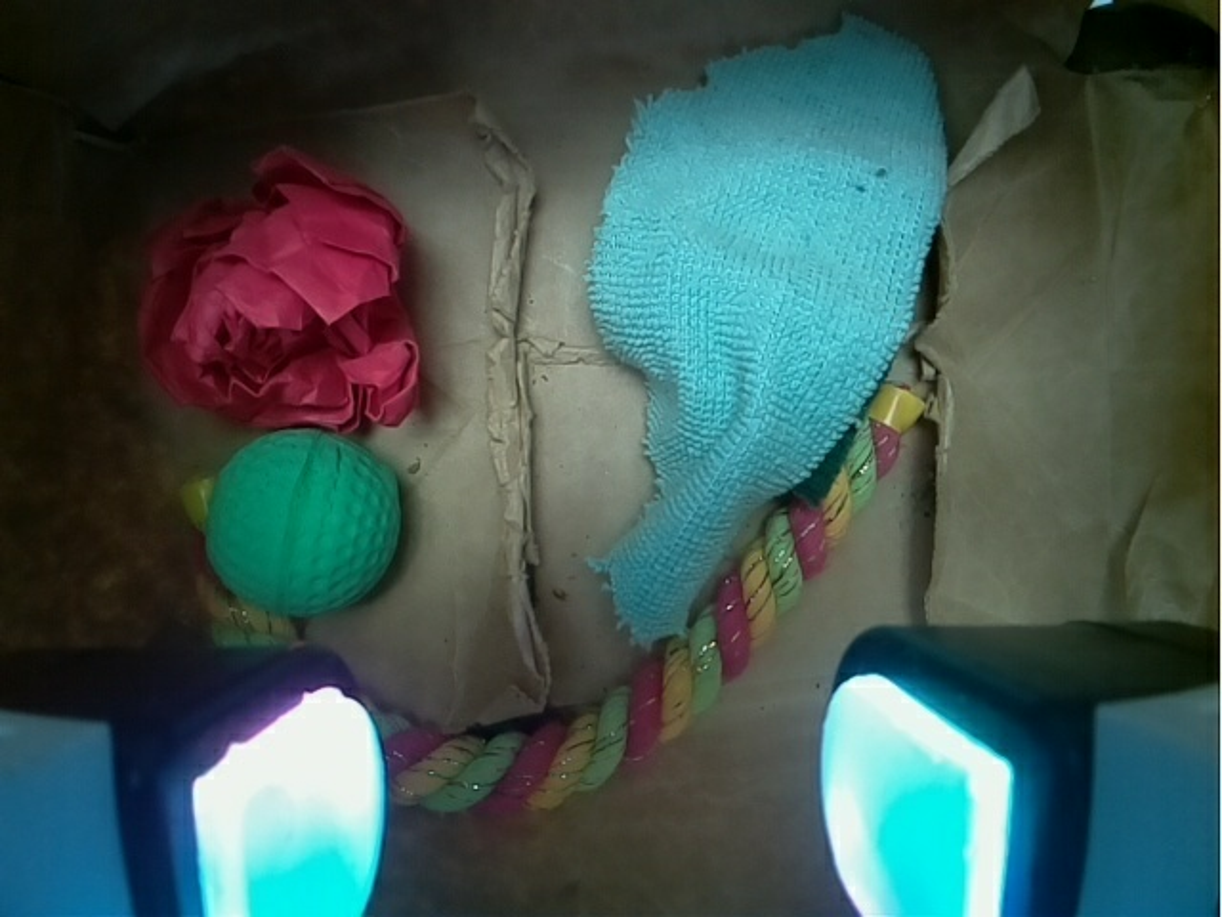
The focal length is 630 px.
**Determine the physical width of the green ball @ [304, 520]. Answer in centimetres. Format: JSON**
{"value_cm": 4.1}

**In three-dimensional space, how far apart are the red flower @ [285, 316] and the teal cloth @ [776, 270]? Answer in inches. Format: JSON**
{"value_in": 3.6}

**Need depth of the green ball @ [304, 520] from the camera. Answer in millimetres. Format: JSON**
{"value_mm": 129}

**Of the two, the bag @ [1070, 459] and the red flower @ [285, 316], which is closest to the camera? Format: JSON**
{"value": "red flower"}

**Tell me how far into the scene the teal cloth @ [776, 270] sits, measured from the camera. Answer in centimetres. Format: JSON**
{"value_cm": 12.3}

